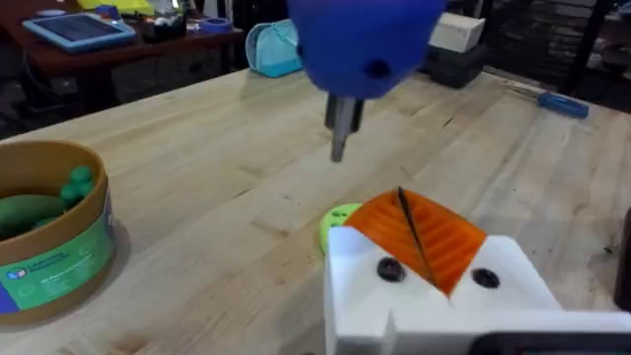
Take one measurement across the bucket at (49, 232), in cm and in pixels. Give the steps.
Actual size ~ 15.1 cm
Opposite edges: (57, 142), (57, 314)
Size in pixels = 314 - 142 = 172 px
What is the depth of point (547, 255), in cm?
39.3
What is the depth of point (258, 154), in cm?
50.6
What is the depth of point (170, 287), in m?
0.33
